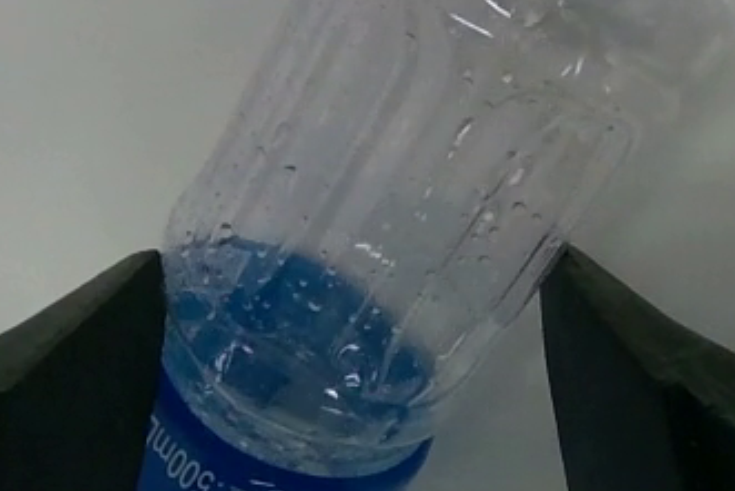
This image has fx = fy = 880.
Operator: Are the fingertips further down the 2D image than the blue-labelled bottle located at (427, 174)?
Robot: Yes.
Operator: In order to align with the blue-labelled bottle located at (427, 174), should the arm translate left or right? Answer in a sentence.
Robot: Horizontally, the blue-labelled bottle located at (427, 174) is offset from the gripper to the right.
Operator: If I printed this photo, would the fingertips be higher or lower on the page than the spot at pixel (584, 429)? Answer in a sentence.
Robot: In the photo, the fingertips appear higher than the spot at pixel (584, 429).
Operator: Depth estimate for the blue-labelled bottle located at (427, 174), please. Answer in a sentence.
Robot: Looking through the camera, the blue-labelled bottle located at (427, 174) is about 165 mm away.
